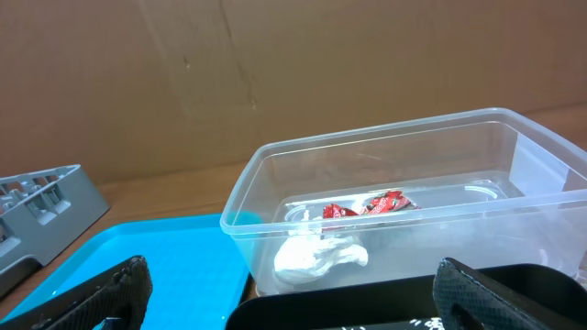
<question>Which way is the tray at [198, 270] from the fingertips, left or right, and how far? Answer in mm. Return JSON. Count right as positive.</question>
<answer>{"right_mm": -119}</answer>
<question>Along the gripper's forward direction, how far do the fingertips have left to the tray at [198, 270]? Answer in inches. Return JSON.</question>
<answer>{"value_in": 8.5}</answer>
